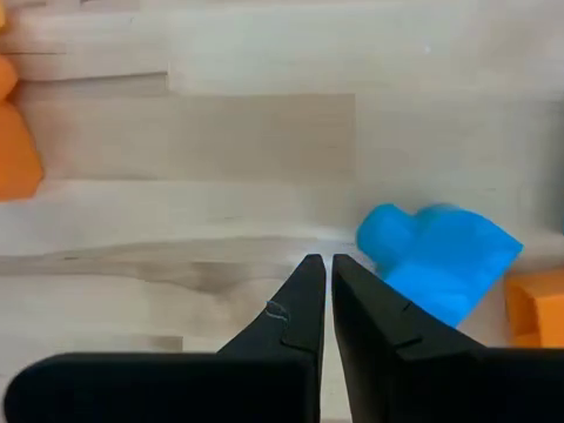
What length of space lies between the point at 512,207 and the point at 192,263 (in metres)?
0.169

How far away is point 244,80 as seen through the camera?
7.72 inches

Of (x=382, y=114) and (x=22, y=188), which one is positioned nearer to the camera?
(x=382, y=114)

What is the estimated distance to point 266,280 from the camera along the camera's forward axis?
20.8 cm

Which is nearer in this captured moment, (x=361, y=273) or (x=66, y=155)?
(x=361, y=273)

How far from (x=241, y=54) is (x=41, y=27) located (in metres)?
0.113

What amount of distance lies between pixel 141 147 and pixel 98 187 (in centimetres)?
3.5

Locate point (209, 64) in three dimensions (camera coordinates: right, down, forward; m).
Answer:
(-0.037, -0.076, 0.198)

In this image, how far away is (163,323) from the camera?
0.726ft

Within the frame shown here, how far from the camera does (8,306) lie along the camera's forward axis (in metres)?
0.237

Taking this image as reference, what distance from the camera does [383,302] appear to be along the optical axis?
2.94 inches

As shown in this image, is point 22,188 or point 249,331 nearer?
point 249,331

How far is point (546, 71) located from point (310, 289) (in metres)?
0.171

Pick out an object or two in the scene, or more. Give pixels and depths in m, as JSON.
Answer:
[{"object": "blue block", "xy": [438, 259], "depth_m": 0.161}]

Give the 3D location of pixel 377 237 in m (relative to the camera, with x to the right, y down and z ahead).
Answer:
(0.045, 0.012, 0.177)

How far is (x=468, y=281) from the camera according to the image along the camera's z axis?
0.158m

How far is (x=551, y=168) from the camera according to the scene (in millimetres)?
177

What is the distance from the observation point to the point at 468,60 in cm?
17.7
